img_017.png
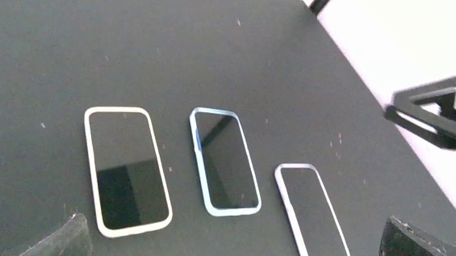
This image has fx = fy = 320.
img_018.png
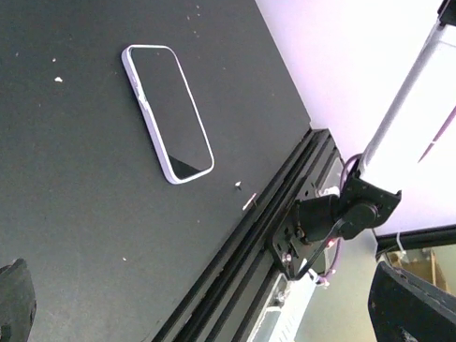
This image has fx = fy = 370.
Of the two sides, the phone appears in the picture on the left.
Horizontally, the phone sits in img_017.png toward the left.
